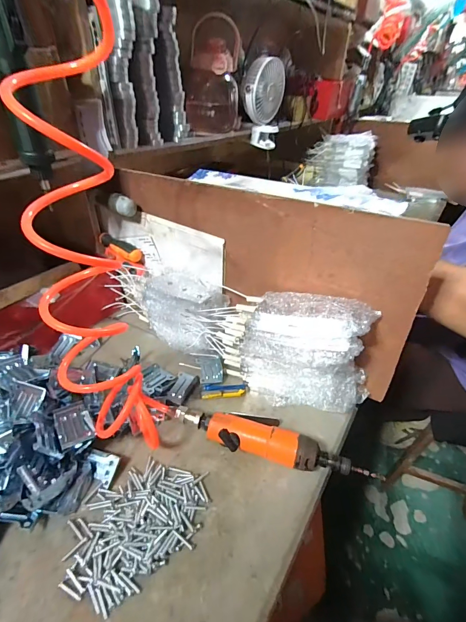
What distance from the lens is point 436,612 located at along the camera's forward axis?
91.0cm

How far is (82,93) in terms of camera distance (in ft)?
1.656

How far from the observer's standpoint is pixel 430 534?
3.428 ft

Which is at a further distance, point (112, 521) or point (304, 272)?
point (304, 272)

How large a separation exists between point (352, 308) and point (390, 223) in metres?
0.103

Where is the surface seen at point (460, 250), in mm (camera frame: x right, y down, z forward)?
(519, -138, 725)

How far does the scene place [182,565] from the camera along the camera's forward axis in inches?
12.84

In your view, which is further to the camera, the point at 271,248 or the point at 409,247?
the point at 271,248

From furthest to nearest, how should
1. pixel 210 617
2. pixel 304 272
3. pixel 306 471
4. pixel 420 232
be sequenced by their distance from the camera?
pixel 304 272, pixel 306 471, pixel 420 232, pixel 210 617

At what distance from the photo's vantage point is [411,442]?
106.5 cm

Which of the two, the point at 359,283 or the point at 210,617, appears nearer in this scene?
the point at 210,617

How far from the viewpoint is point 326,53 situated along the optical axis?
1.187 metres

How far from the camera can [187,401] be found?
0.495m

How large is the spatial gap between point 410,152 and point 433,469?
1.254 metres

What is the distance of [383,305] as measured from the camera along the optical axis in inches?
16.17

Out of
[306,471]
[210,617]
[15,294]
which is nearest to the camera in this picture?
[210,617]

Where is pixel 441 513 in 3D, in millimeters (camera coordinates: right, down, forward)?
(707, 682, 1090)

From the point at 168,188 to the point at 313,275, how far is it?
0.269m

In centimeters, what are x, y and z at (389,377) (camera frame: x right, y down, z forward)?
(22.6, 9.5, 46.3)

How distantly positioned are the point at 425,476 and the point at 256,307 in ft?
3.375

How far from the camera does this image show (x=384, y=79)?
5.804 feet

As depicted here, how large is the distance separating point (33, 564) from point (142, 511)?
113 millimetres

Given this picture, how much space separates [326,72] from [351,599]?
1799 millimetres
